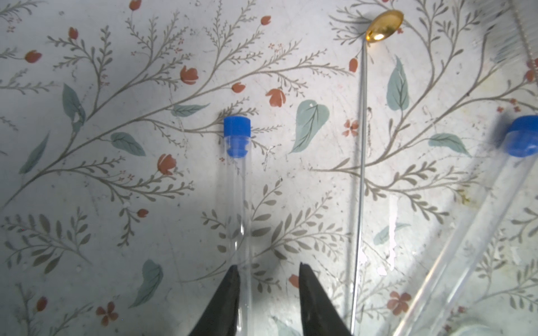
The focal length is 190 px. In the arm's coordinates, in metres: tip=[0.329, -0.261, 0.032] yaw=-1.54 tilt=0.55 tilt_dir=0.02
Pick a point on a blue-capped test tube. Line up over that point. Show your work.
Blue-capped test tube: at (241, 210)
Going straight down, the gripper lands at: (267, 261)
Error right in the image ≈ -0.015 m
Error up in the image ≈ 0.028 m
Image right, in the arm's axes = (cos(yaw), sin(yaw)) = (cos(-1.54), sin(-1.54)) = (0.031, -1.000)
Image up, in the arm's axes = (-sin(yaw), cos(yaw)) = (1.000, 0.031)
Move = error right · image right + error up · image up = -0.015 · (0.031, -1.000) + 0.028 · (1.000, 0.031) = (0.028, 0.016) m
Goal = tip + move = (0.329, -0.261) + (0.028, 0.016) = (0.357, -0.245) m
Distance to move = √(0.028² + 0.016²) = 0.032 m
Lined up to begin with (within 0.02 m)? 0.032 ≥ 0.02, so no
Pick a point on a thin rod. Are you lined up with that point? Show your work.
Thin rod: at (363, 104)
Going straight down, the gripper lands at: (267, 261)
Error right in the image ≈ 0.060 m
Error up in the image ≈ 0.090 m
Image right, in the arm's axes = (cos(yaw), sin(yaw)) = (cos(-1.54), sin(-1.54)) = (0.031, -1.000)
Image up, in the arm's axes = (-sin(yaw), cos(yaw)) = (1.000, 0.031)
Move = error right · image right + error up · image up = 0.060 · (0.031, -1.000) + 0.090 · (1.000, 0.031) = (0.092, -0.057) m
Goal = tip + move = (0.329, -0.261) + (0.092, -0.057) = (0.421, -0.318) m
Distance to move = √(0.092² + (-0.057)²) = 0.108 m
Lined up (within 0.02 m)? 0.108 ≥ 0.02, so no
